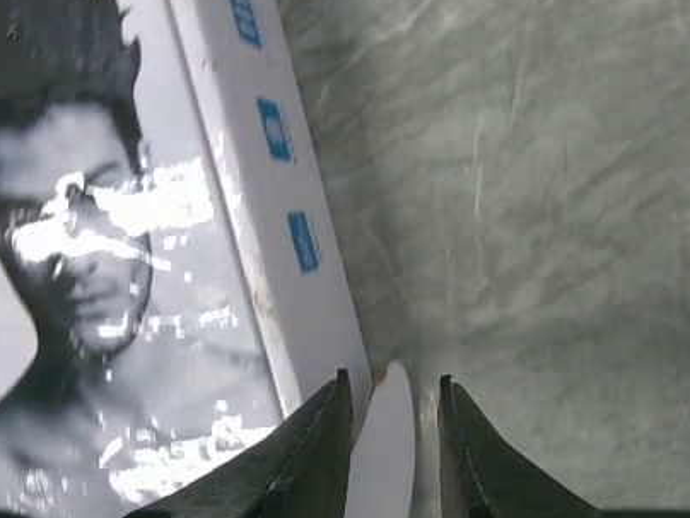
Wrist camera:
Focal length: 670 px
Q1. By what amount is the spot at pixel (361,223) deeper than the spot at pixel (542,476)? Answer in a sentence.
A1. The depth of the spot at pixel (361,223) exceeds that of the spot at pixel (542,476) by 4.7 in.

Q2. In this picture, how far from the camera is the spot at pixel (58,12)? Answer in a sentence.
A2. The camera sees the spot at pixel (58,12) at a depth of 6.4 in.

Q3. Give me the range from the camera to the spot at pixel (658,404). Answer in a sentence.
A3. The depth of the spot at pixel (658,404) is 7.4 in.

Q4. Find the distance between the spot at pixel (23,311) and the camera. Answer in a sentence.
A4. From where the picture was taken, the spot at pixel (23,311) is about 6.7 in away.

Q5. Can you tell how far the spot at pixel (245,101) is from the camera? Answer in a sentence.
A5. As far as I can tell, the spot at pixel (245,101) is 6.6 in from the camera.

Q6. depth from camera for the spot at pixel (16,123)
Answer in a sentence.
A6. The spot at pixel (16,123) lies at roughly 6.6 in from the camera.

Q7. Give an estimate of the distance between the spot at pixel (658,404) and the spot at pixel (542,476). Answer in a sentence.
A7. From the spot at pixel (658,404) to the spot at pixel (542,476) it is 4.7 in.

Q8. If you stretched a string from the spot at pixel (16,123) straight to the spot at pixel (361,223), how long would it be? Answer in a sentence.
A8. The distance from the spot at pixel (16,123) to the spot at pixel (361,223) is 3.6 in.

